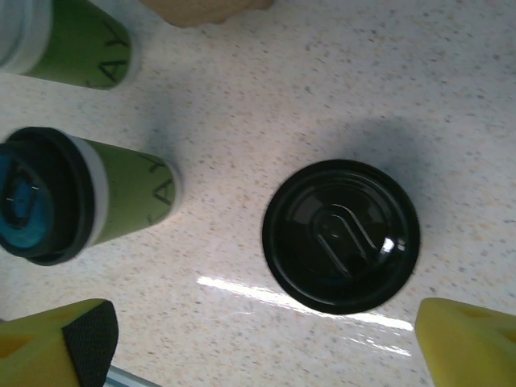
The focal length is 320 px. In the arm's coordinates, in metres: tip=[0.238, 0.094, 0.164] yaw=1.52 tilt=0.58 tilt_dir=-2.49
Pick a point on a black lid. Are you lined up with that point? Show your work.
Black lid: pixel (45, 205)
Going straight down, the gripper lands at: (333, 247)
Offset right in the picture ≈ -0.147 m
Offset up in the picture ≈ 0.029 m
Picture right, in the arm's axes = (cos(yaw), sin(yaw)) = (cos(1.52), sin(1.52)) = (0.051, 0.999)
Picture up, in the arm's axes = (-sin(yaw), cos(yaw)) = (-0.999, 0.051)
Move = offset right × picture right + offset up × picture up = -0.147 × (0.051, 0.999) + 0.029 × (-0.999, 0.051) = (-0.036, -0.145) m
Target = tip + move = (0.238, 0.094) + (-0.036, -0.145) = (0.202, -0.051) m
Distance to move = √((-0.036)² + (-0.145)²) = 0.149 m
Lined up (within 0.02 m)? 0.149 ≥ 0.02, so no
